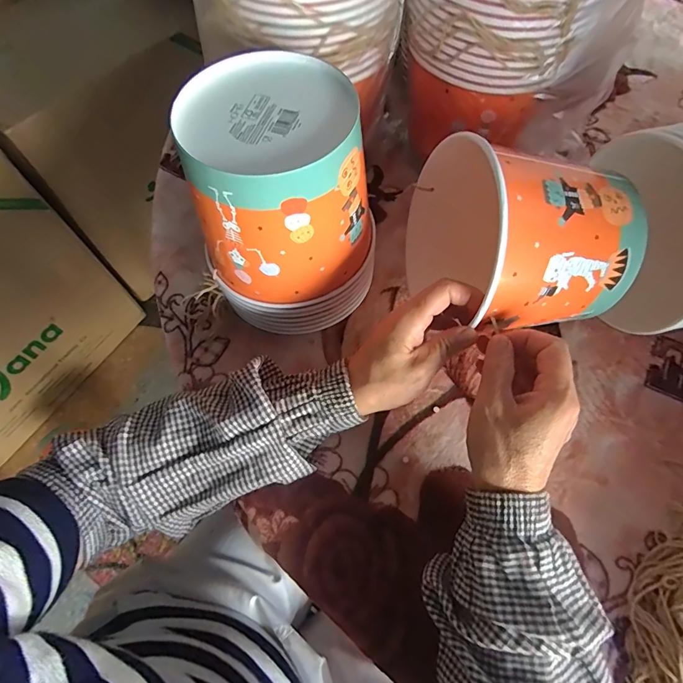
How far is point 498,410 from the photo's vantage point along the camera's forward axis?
271mm

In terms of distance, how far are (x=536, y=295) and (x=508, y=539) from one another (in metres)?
0.167

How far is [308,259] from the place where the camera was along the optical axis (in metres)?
0.329

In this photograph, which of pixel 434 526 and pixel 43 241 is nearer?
pixel 434 526

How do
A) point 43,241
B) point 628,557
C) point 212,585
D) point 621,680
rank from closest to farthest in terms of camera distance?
point 621,680 < point 628,557 < point 212,585 < point 43,241

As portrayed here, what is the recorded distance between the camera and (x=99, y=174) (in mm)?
917

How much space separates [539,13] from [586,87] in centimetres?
10.5

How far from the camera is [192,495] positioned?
0.317 m

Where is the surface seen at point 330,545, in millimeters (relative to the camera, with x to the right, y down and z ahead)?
(-9, 162, 333)

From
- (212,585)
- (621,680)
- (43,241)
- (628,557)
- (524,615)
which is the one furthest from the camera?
(43,241)

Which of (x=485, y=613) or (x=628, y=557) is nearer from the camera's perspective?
(x=485, y=613)

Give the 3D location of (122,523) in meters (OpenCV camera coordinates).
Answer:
(-0.170, 0.141, 0.325)

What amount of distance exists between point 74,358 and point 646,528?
49.40 inches

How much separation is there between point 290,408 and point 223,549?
292 mm

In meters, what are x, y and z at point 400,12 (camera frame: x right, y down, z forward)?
(0.053, -0.293, 0.372)

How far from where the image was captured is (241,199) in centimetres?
27.8

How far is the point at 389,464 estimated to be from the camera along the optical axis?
0.358 metres

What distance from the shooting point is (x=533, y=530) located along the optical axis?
25.6cm

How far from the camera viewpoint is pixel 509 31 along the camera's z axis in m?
0.330

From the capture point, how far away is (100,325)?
45.41 inches

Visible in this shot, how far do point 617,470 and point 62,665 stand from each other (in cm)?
41.2

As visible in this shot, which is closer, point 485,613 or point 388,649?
point 485,613

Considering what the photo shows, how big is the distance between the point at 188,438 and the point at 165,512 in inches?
2.29
